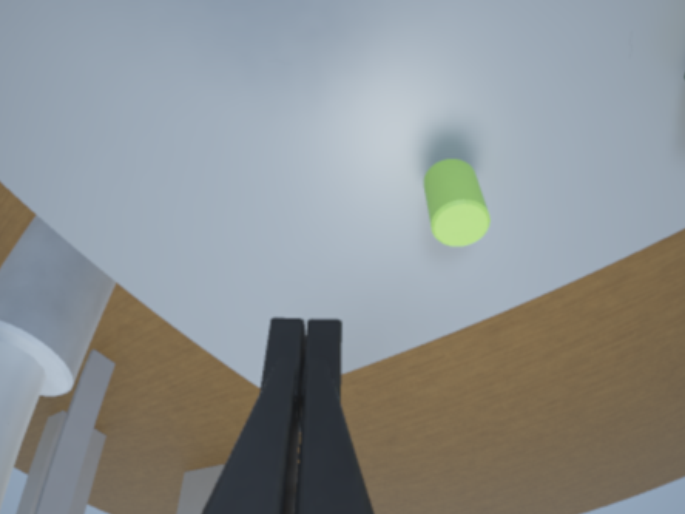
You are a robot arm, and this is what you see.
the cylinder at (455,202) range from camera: 17.1 centimeters
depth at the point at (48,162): 19.5 centimeters
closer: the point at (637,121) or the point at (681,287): the point at (637,121)
